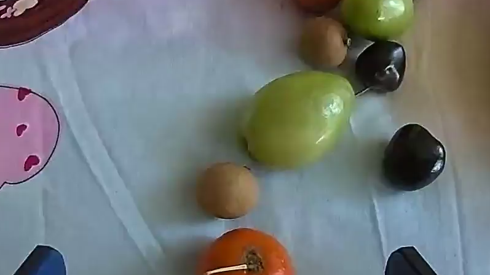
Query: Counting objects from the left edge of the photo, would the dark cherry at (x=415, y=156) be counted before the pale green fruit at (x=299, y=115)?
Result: No.
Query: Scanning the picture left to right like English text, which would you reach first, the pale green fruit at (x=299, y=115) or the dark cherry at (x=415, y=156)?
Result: The pale green fruit.
